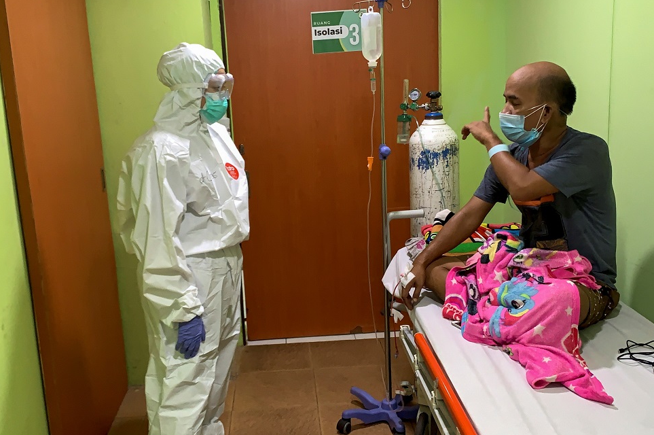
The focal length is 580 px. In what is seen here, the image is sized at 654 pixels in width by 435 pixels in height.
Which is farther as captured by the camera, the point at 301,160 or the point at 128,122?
the point at 301,160

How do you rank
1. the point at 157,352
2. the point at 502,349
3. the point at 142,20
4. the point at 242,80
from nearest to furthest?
the point at 502,349
the point at 157,352
the point at 142,20
the point at 242,80

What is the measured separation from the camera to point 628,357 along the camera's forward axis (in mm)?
1538

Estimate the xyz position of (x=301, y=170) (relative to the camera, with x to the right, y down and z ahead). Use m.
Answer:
(-0.13, -0.25, 3.04)

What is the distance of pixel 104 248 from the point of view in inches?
96.5

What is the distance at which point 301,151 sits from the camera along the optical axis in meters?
3.02

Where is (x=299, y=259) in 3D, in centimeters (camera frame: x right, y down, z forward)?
(-15, 23, 315)

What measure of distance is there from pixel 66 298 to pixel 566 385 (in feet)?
5.31

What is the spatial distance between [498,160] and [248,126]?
5.05ft

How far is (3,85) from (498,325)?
1596 mm

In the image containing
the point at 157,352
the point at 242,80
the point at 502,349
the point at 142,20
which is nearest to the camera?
the point at 502,349

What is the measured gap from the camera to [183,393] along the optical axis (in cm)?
189

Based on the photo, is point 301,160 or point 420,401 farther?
point 301,160

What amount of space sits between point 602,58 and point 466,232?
783 mm

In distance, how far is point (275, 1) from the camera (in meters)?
2.85

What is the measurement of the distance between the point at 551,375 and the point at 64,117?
1.80 meters

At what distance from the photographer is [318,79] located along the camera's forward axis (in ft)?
9.67

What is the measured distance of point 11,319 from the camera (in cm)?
167

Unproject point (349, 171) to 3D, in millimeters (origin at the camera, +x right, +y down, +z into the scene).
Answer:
(119, -244, 3057)

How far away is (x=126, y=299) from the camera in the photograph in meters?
2.65

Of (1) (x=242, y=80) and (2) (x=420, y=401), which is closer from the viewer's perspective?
(2) (x=420, y=401)

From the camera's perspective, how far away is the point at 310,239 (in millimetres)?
3129

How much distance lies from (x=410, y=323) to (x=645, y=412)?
1.80 meters
